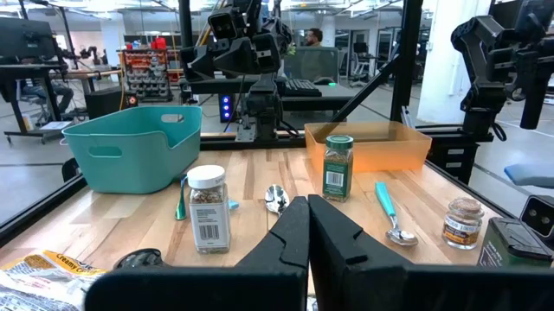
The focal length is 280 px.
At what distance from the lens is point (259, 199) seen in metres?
0.497

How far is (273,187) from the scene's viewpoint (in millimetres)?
482

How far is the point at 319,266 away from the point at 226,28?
502 mm

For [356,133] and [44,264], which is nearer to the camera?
[44,264]

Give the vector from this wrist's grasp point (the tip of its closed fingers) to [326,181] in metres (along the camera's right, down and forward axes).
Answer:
(0.070, 0.021, 0.370)

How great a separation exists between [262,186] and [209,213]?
0.702 ft

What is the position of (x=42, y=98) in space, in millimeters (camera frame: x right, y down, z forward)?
(-3228, -810, 3787)

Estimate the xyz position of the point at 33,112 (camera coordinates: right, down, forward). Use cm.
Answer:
(-345.9, -64.0, 390.1)

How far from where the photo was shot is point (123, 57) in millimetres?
4394

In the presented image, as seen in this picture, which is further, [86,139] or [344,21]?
[344,21]

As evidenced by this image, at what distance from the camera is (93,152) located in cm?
47.7

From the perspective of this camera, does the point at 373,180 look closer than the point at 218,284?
No

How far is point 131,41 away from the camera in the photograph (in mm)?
4474

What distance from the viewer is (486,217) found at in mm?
428

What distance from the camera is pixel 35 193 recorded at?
2.357 m

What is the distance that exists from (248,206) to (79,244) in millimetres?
243

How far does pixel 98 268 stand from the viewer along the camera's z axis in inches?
13.27

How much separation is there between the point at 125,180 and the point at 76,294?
0.266m

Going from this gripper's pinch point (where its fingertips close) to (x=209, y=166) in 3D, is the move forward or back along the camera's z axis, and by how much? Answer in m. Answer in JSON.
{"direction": "forward", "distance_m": 0.244}

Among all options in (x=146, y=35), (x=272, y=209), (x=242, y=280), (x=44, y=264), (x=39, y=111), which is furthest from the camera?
(x=146, y=35)

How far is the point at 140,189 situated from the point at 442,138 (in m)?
0.758

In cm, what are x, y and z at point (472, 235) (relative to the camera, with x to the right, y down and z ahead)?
(24.5, 9.8, 35.3)

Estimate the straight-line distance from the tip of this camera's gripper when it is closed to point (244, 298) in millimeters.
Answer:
74

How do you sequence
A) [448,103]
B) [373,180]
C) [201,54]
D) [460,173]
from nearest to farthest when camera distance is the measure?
[201,54], [373,180], [460,173], [448,103]

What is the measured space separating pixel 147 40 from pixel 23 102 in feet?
6.416

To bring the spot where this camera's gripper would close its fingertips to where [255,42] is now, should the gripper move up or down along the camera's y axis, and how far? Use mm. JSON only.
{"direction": "up", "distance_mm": 217}

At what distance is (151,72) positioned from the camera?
14.934 ft
